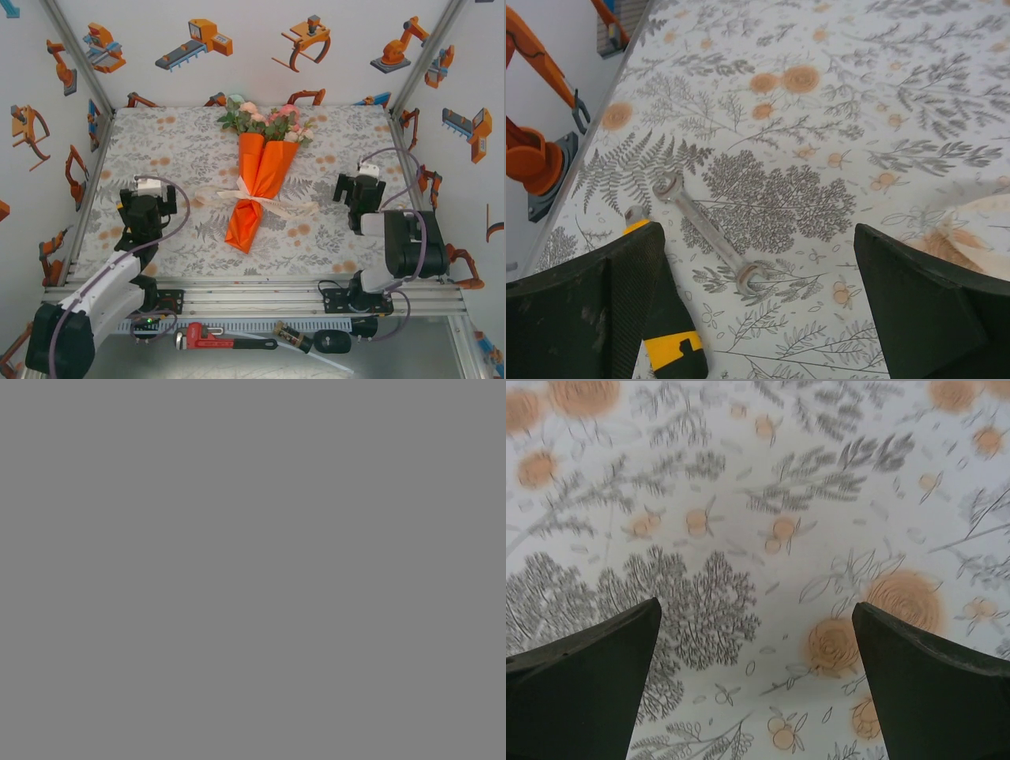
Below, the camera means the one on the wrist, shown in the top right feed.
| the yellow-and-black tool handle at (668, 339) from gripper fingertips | 13.9 centimeters |
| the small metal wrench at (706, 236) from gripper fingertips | 13.3 centimeters |
